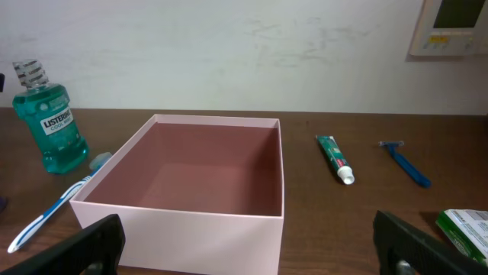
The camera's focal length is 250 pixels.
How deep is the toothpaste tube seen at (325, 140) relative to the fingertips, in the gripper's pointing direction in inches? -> 13.8 inches.
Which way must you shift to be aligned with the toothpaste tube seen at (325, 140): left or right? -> Right.
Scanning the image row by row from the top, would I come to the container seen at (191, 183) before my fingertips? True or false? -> True.
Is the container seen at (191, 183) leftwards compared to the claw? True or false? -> True.
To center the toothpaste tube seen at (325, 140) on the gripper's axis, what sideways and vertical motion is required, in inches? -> 6.2 inches right, 5.1 inches down.
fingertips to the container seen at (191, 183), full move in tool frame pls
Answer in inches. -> 3.2 inches left, 6.1 inches down, 9.7 inches forward.
